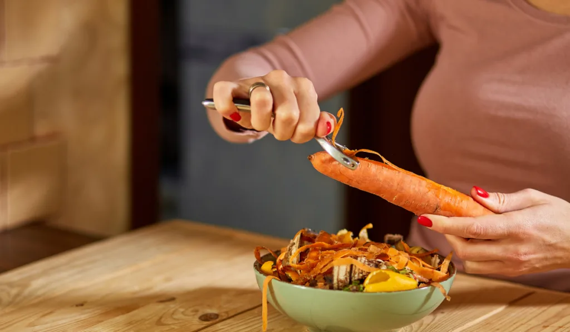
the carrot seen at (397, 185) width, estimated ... 0.03 meters.
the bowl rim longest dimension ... 0.18 meters.
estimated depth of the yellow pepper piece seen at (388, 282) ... 0.89 meters.
